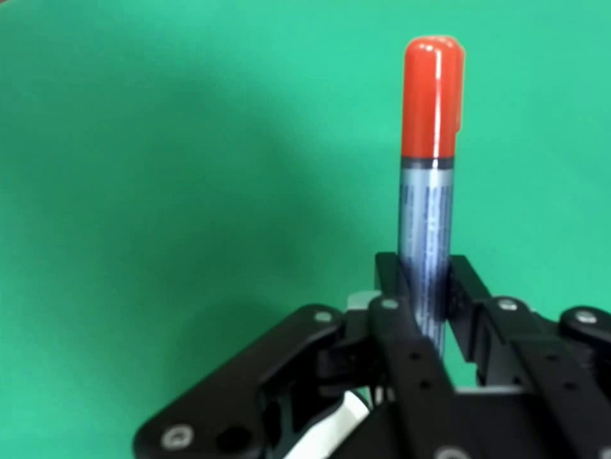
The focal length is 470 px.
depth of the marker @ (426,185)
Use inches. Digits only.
5.9
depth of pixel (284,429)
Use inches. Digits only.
4.1
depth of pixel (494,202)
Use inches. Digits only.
13.7
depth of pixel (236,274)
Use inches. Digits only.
12.8
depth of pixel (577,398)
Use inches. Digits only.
3.2
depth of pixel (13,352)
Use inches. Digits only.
12.0
